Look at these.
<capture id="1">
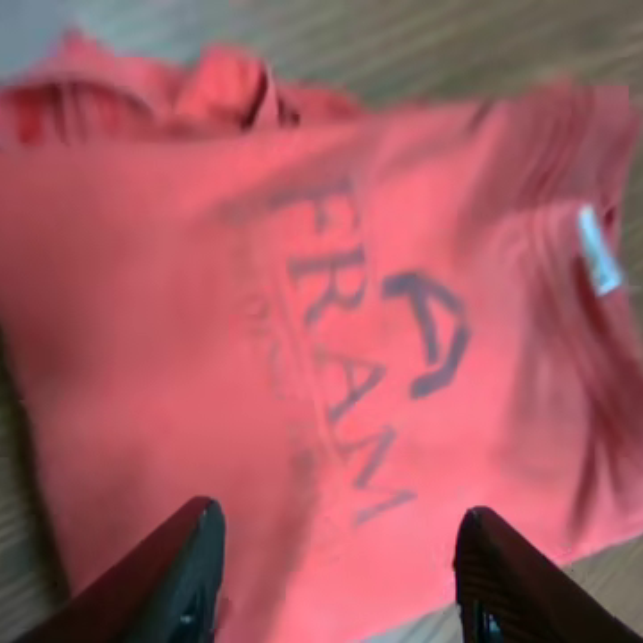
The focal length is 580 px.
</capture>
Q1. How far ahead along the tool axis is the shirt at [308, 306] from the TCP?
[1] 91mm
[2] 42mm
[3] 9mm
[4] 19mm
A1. 1

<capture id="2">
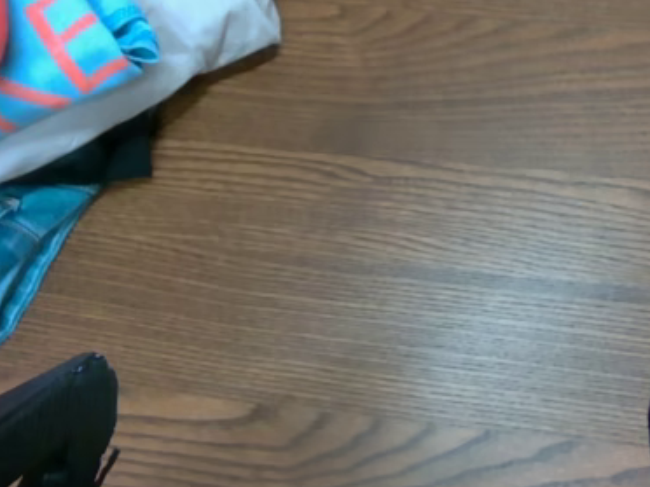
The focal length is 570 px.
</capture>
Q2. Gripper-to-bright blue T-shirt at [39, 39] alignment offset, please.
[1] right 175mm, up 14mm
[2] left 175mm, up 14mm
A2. 2

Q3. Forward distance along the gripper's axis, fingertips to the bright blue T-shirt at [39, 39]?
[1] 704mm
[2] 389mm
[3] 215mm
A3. 3

